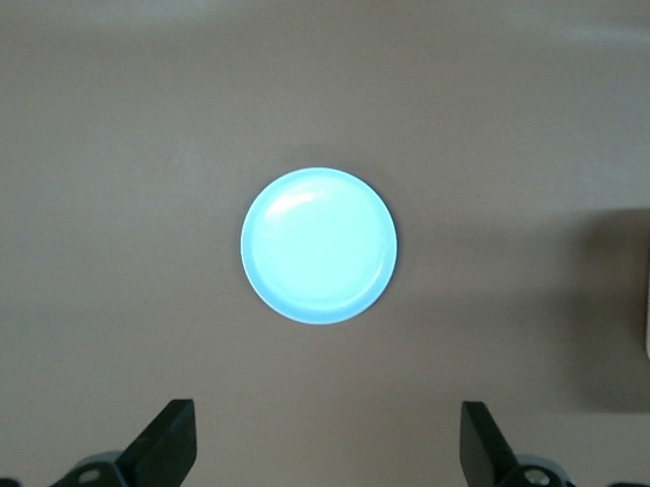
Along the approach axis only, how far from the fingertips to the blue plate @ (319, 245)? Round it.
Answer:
15in from the fingertips.
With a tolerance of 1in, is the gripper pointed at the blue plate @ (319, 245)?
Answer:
No
